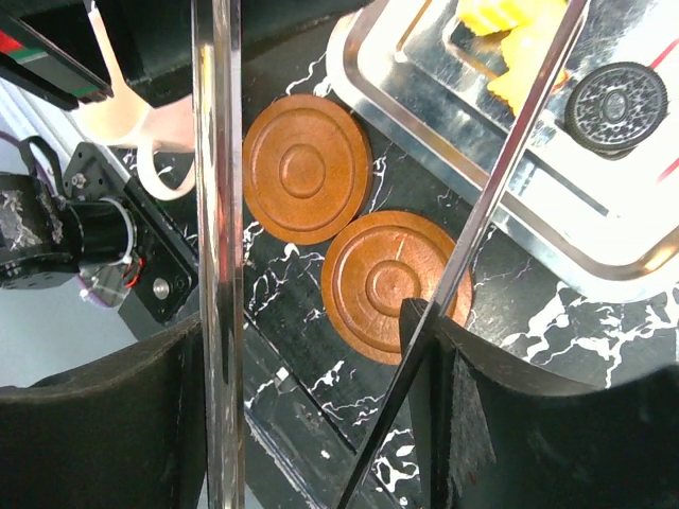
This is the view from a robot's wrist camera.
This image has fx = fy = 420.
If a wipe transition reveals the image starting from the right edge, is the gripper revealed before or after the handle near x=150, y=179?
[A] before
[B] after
A
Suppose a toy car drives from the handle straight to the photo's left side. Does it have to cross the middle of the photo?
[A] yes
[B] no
B
